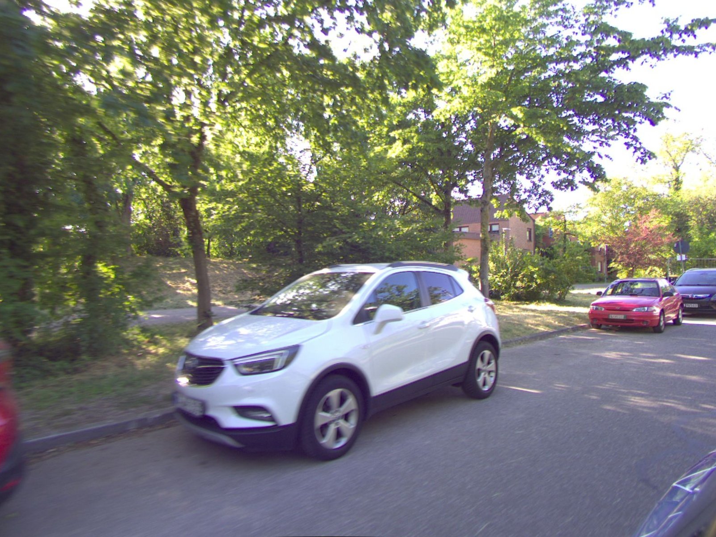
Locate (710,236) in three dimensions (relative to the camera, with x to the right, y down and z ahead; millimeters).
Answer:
(28158, -2443, 37479)

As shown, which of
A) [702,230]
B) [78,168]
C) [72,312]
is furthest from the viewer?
[702,230]

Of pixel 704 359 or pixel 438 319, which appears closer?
pixel 438 319

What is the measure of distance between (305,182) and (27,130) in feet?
21.4

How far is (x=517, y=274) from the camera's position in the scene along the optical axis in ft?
66.4

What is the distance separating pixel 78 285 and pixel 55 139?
7.55ft

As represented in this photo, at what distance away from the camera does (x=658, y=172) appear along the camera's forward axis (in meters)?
44.1

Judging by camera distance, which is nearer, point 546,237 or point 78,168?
point 78,168

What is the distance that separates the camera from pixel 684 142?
44.8 m

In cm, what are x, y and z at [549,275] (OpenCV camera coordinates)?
(767, 27, 1839)

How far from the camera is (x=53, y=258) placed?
299 inches

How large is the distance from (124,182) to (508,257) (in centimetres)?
1764

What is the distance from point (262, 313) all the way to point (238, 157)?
266 centimetres

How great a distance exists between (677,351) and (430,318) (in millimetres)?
6461

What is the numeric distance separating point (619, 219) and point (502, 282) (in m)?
26.9

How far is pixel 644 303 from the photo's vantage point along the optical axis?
11.7 metres

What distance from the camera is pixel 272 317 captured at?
4.18 m

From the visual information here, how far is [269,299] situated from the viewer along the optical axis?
16.5 ft

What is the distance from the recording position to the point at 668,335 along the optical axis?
10.8m

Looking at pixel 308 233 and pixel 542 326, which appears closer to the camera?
pixel 542 326

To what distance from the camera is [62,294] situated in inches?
291

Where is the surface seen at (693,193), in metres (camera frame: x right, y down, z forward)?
(26.11, -5.68, 36.34)

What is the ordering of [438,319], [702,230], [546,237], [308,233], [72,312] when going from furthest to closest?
[546,237] > [702,230] > [308,233] > [72,312] > [438,319]
